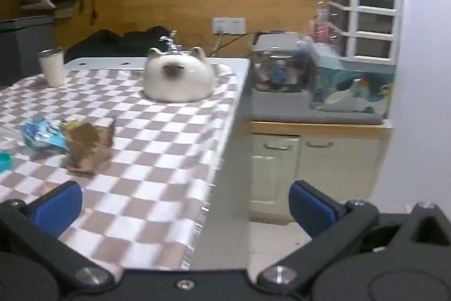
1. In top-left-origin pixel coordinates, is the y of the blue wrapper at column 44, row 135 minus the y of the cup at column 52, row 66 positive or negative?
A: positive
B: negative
A: positive
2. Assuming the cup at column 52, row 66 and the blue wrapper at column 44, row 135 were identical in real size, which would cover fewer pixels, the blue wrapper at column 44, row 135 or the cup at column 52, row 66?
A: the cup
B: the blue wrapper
A: the cup
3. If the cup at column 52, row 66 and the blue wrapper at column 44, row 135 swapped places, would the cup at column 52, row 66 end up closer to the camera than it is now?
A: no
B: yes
B: yes
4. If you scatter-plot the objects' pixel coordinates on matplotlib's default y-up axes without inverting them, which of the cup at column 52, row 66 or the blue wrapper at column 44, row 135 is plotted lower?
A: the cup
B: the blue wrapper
A: the cup
